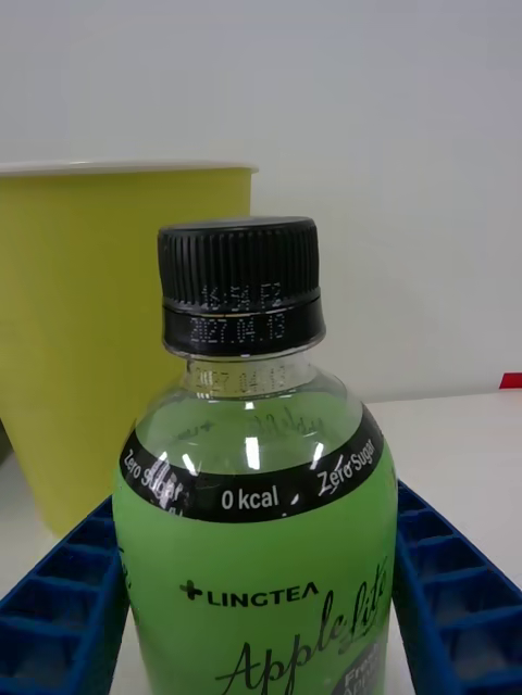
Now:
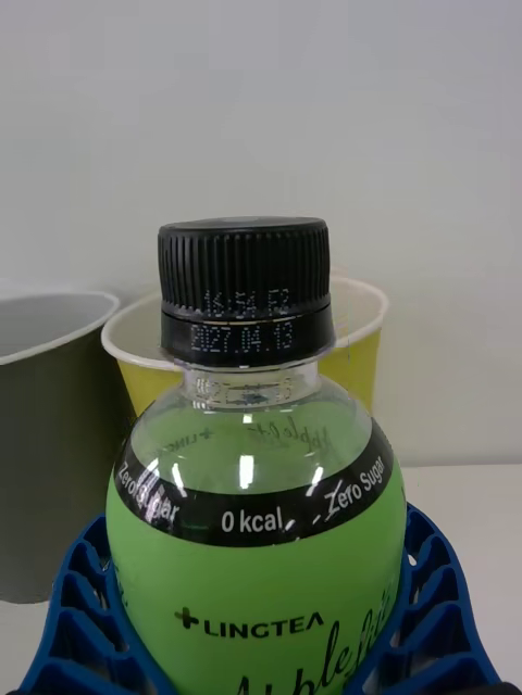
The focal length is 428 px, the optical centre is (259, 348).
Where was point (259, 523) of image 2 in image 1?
moved
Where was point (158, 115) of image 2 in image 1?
out of view
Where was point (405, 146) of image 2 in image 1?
[279, 30]
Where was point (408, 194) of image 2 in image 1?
[286, 87]
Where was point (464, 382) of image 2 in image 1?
[356, 307]
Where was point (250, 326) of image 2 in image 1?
moved
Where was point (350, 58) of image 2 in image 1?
out of view
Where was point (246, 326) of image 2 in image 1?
moved
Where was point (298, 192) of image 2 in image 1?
[168, 76]
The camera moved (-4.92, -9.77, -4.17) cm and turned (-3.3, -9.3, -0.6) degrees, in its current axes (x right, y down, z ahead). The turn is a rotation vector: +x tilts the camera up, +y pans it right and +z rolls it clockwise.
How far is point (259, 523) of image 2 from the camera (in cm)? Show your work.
Same point in image 1: it moved, so can't triangulate
Estimated depth ≈ 7.8 cm
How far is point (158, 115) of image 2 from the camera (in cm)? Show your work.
Same point in image 1: out of view, so can't triangulate
Estimated depth ≈ 34.5 cm
